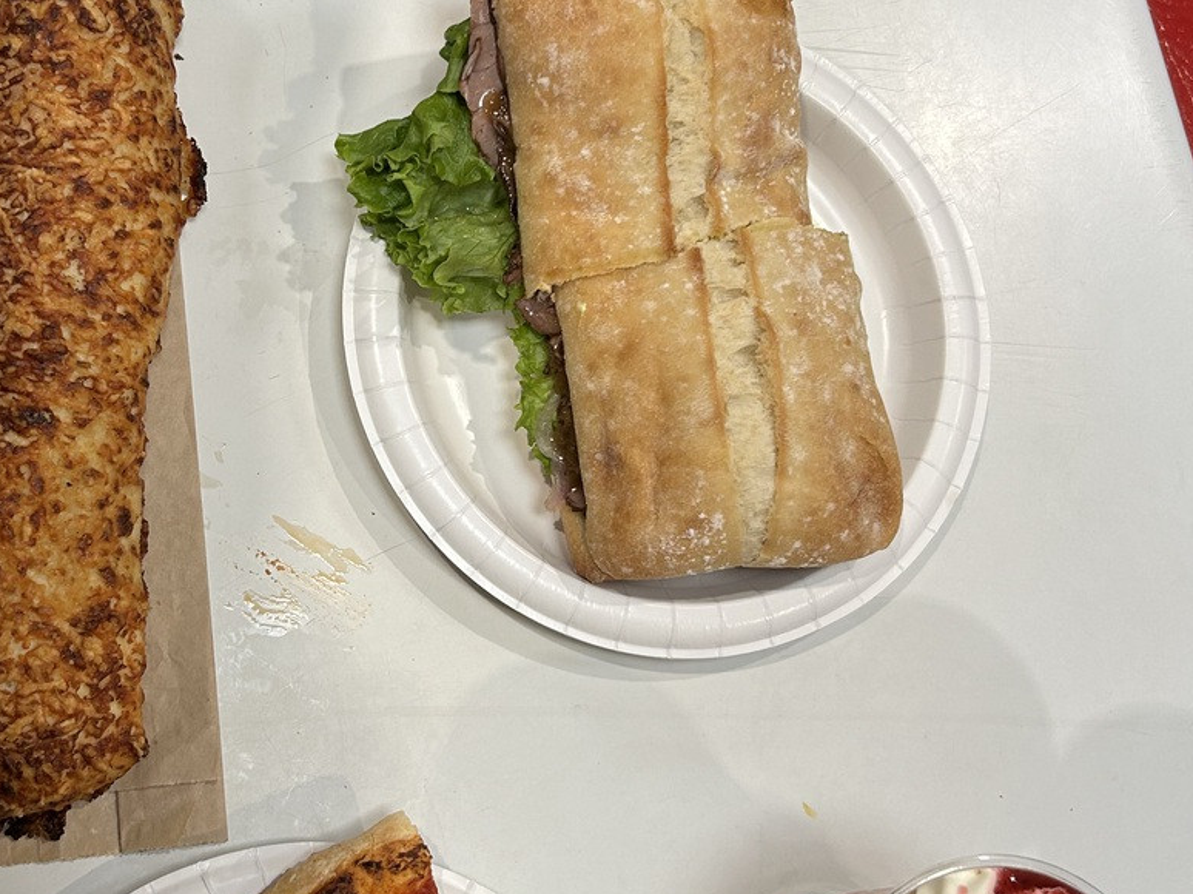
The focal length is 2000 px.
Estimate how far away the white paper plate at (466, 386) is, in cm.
69.1
